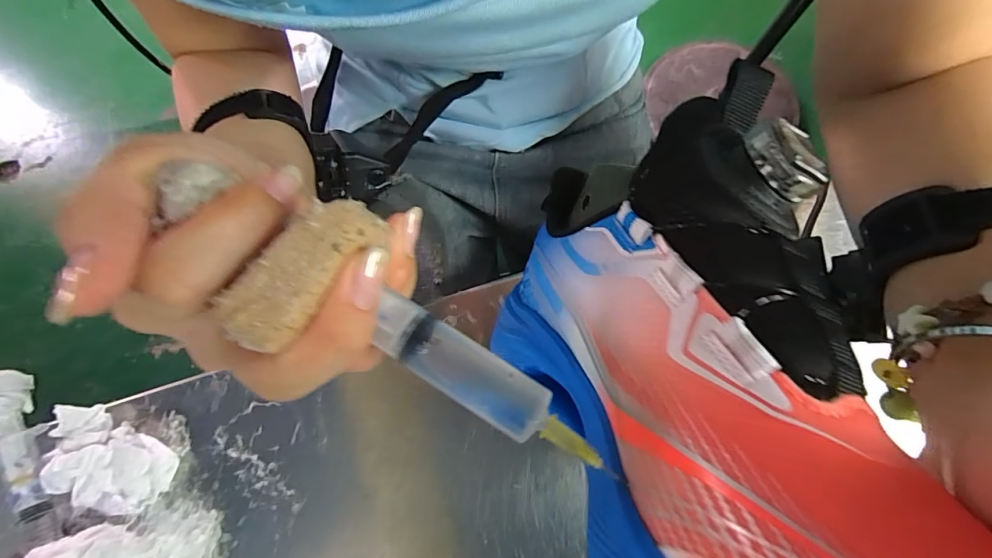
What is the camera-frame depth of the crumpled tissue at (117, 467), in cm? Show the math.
Edge pixels: (43, 458), (180, 458)
Physical span across the line of sight ≈ 8.3 cm
Span in pixels = 180 - 43 = 137 px
Focal length ≈ 420 px
Distance from the camera = focal length · physical span / span in pixels = 420 · 8.3 / 137 = 25.4 cm
